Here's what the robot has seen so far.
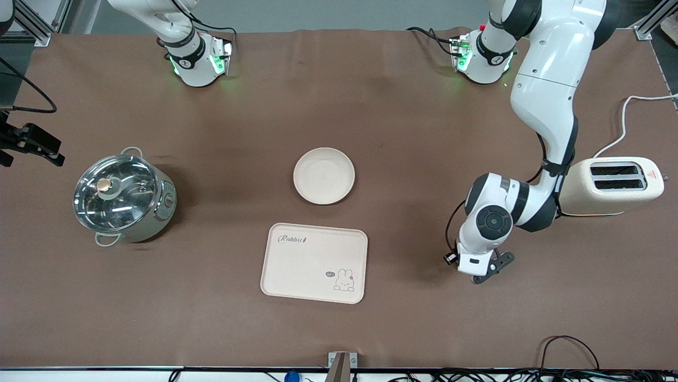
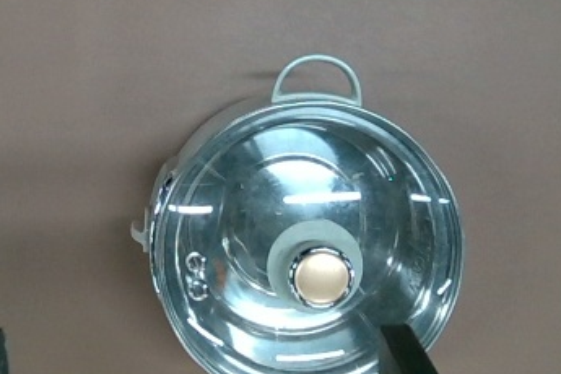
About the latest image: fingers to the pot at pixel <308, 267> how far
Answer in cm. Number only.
28.5
